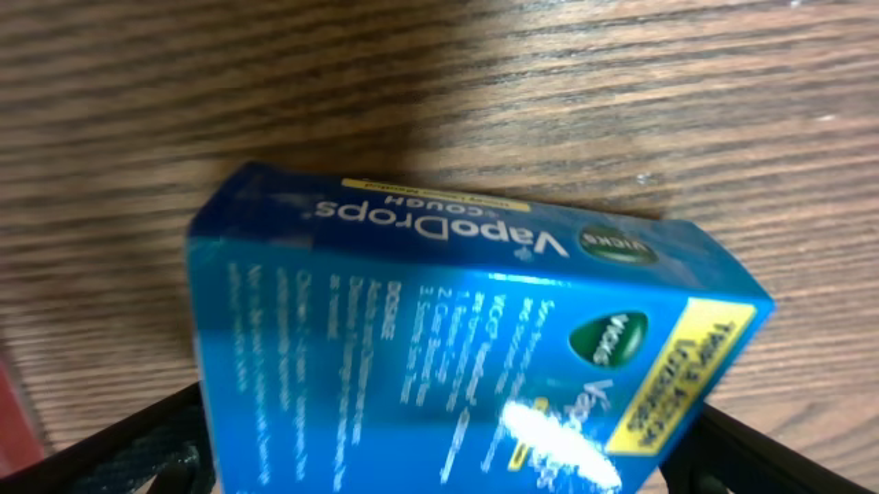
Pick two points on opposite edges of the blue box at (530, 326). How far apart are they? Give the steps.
Real span ≈ 7.9 cm
Opposite edges: (198, 328), (757, 326)
Span in pixels = √((757 - 198)² + (328 - 326)²) = 559 px
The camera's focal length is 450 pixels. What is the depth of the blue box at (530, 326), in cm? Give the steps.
Depth = focal length × real span / span in pixels = 450 × 7.9 / 559 = 6.4 cm
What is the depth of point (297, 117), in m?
0.07
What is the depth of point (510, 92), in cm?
7.3
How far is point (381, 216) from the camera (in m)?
0.07
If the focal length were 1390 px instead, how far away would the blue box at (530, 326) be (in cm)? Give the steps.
Depth = focal length × real span / span in pixels = 1390 × 7.9 / 559 = 19.6 cm
